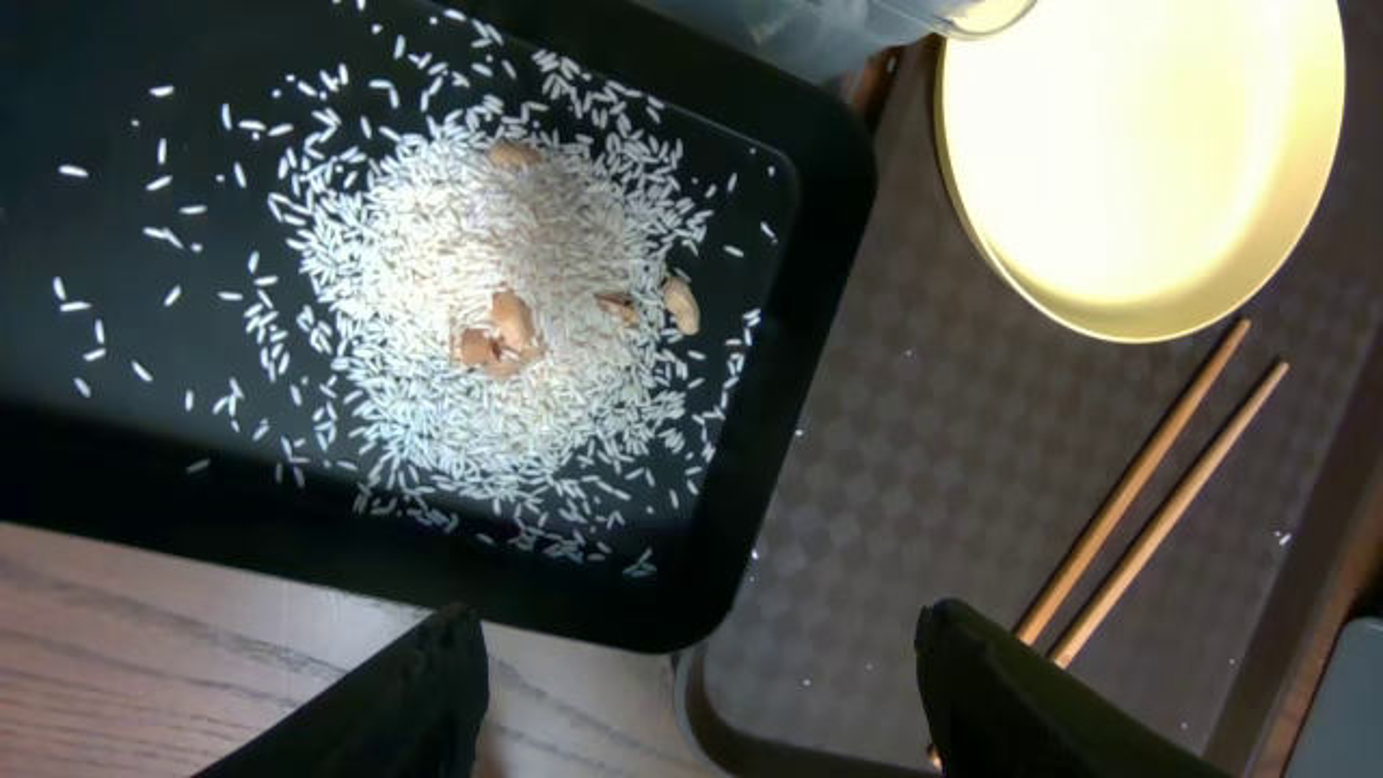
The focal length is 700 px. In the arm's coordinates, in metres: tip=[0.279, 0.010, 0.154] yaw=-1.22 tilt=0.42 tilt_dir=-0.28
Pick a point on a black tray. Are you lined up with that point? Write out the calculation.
Black tray: pixel (98, 485)
Spot straight below the gripper: (577, 430)
Offset right in the image ≈ -0.143 m
Offset up in the image ≈ -0.010 m
Image right, in the arm's axes = (cos(yaw), sin(yaw)) = (cos(-1.22), sin(-1.22)) = (0.344, -0.939)
Image up, in the arm's axes = (-sin(yaw), cos(yaw)) = (0.939, 0.344)
Move = offset right · image right + offset up · image up = -0.143 · (0.344, -0.939) + (-0.010) · (0.939, 0.344) = (-0.059, 0.131) m
Target = tip + move = (0.279, 0.010) + (-0.059, 0.131) = (0.220, 0.141) m
Distance to move = √((-0.059)² + 0.131²) = 0.144 m
Lined up (within 0.02 m)? 0.144 ≥ 0.02, so no
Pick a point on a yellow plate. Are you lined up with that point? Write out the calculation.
Yellow plate: pixel (1139, 115)
Spot straight below the gripper: (577, 430)
Offset right in the image ≈ 0.228 m
Offset up in the image ≈ 0.125 m
Image right, in the arm's axes = (cos(yaw), sin(yaw)) = (cos(-1.22), sin(-1.22)) = (0.344, -0.939)
Image up, in the arm's axes = (-sin(yaw), cos(yaw)) = (0.939, 0.344)
Move = offset right · image right + offset up · image up = 0.228 · (0.344, -0.939) + 0.125 · (0.939, 0.344) = (0.196, -0.171) m
Target = tip + move = (0.279, 0.010) + (0.196, -0.171) = (0.475, -0.161) m
Distance to move = √(0.196² + (-0.171)²) = 0.260 m
Lined up (within 0.02 m)? 0.260 ≥ 0.02, so no
